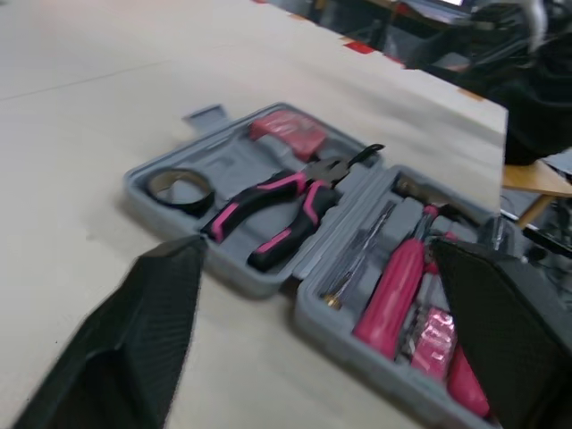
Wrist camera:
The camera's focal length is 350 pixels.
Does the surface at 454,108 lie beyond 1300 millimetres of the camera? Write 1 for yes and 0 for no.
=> 0
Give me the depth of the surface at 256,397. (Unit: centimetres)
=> About 15.5 centimetres
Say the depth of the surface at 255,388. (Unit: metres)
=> About 0.157 metres
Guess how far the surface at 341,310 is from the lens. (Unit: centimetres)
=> About 19.1 centimetres
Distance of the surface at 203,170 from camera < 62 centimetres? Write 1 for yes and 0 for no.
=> 1
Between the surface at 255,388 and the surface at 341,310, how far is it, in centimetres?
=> About 6.1 centimetres
